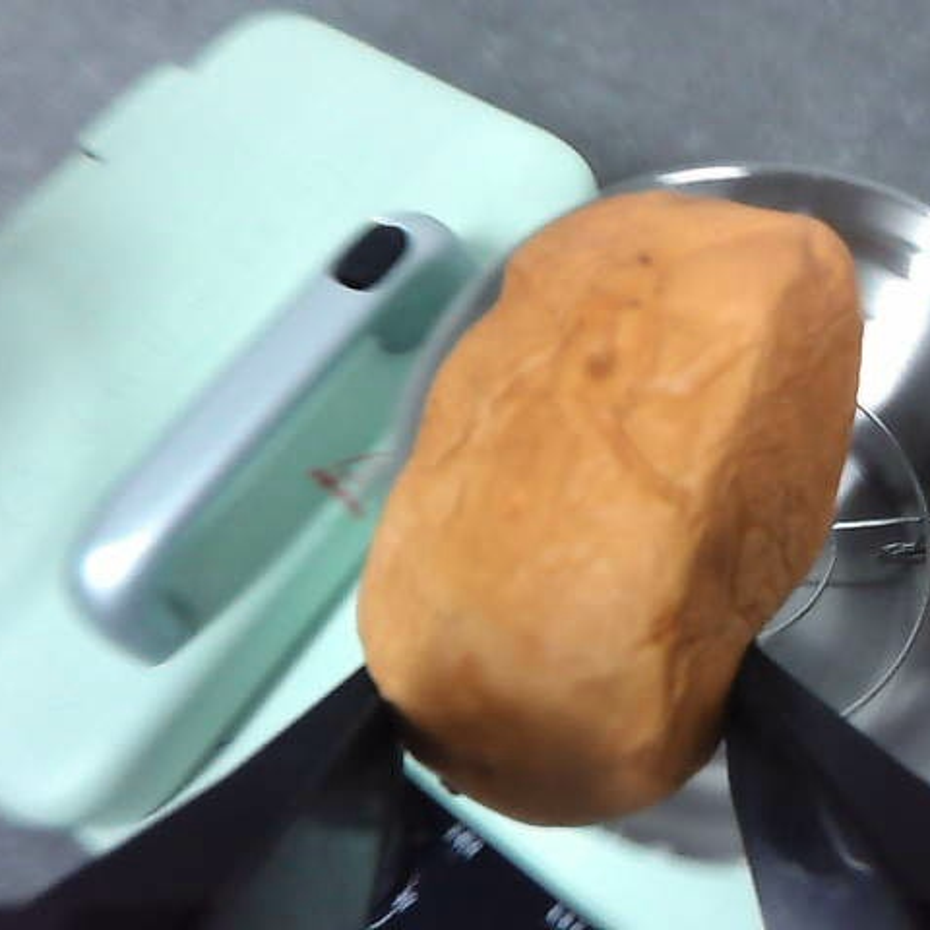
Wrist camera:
**Question:** what is distance of the potato at column 620, row 506 to the camera
In inches, please.
**Answer:** Its depth is about 3.3 inches.

**Question:** Let me know the length of the potato at column 620, row 506. In inches, please.
**Answer:** It's about 2.9 inches long.

**Question:** To pick up the potato at column 620, row 506, how wide is it across, in inches?
**Answer:** Around 2.0 inches, I'd say.

